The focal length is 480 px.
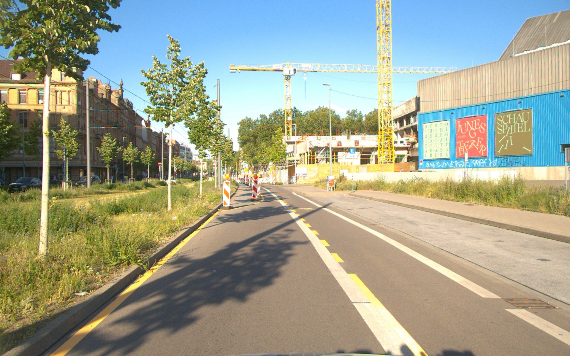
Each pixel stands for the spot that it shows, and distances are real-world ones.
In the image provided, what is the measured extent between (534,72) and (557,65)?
3452 millimetres

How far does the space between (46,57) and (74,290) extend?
12.2 ft

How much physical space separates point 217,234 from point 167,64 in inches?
330

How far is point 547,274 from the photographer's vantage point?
7611 mm

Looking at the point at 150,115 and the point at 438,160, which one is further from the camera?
the point at 438,160

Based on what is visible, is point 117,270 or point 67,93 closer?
point 117,270

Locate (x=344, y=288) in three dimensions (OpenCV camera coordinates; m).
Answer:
(0.76, 1.49, 6.61)

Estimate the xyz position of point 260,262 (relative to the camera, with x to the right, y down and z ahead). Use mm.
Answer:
(-514, 1469, 8485)

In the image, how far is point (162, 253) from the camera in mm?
8870

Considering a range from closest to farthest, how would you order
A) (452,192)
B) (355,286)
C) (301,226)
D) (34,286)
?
1. (34,286)
2. (355,286)
3. (301,226)
4. (452,192)

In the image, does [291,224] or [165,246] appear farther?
[291,224]

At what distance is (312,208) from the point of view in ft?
74.7

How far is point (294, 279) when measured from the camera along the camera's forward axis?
23.2 ft

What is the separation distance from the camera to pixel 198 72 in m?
17.9

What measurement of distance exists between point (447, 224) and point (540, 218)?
253cm

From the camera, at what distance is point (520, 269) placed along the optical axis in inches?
316

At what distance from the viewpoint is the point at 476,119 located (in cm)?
5268

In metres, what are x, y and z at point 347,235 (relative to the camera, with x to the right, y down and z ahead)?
(1.47, 1.48, 12.23)

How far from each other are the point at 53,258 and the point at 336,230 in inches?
325

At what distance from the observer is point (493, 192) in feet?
65.9

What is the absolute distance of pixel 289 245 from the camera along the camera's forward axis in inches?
412

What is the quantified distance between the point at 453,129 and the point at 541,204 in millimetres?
40916

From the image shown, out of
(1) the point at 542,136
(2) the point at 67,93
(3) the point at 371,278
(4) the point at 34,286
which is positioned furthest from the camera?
(2) the point at 67,93
